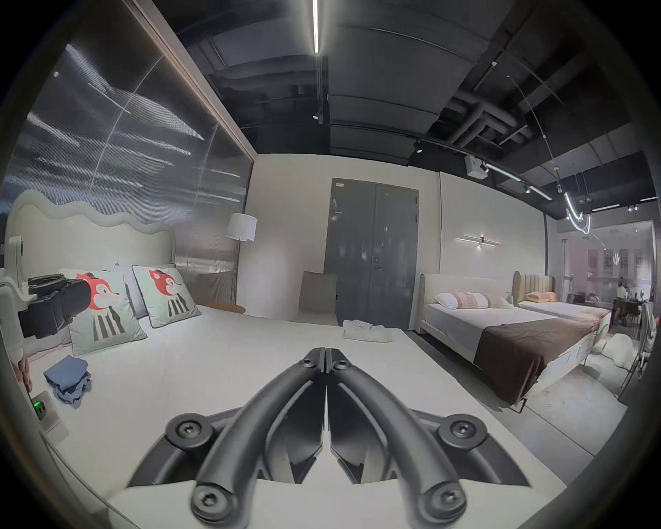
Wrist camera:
farther of the surface at (366, 292) and the surface at (220, 336) = surface at (366, 292)
the surface at (270, 113) depth (from camera) (m) = 2.9
the surface at (318, 198) z-depth (m) = 2.9
the surface at (284, 128) observed depth (m) = 2.9
the surface at (314, 338) distance from viewpoint (m) = 1.1
depth of the surface at (165, 251) (m) = 1.3
the surface at (270, 113) ↔ the surface at (284, 128) distance (m) = 0.5
line length the surface at (366, 292) to the surface at (220, 336) (m) = 2.3
